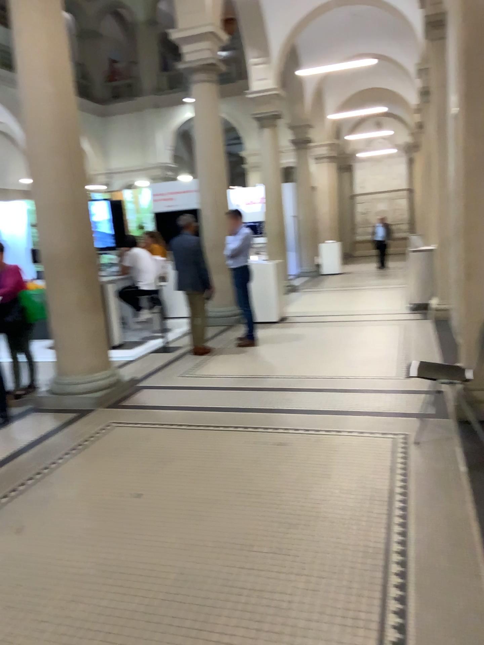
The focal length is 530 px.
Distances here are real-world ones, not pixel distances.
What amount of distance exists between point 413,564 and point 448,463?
41.9 inches

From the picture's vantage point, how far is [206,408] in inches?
185

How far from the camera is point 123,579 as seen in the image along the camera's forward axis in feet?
7.91

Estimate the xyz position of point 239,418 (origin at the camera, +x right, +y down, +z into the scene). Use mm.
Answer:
(-29, 806, 4406)

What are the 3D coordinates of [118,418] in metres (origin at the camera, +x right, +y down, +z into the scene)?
(-1.06, 0.83, 4.55)

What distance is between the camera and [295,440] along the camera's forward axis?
3.84 meters

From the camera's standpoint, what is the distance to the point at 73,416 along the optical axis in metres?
4.70

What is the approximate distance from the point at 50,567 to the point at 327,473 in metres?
1.63

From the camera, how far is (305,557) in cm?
245

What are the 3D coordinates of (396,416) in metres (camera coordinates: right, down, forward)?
(1.19, 0.74, 4.16)

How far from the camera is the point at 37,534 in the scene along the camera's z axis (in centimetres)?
285

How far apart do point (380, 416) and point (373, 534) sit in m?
1.70

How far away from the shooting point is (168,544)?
8.70ft

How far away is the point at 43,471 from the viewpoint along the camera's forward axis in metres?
3.62

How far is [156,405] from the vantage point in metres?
4.84

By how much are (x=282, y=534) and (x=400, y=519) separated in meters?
0.61

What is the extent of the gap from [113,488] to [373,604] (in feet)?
5.76
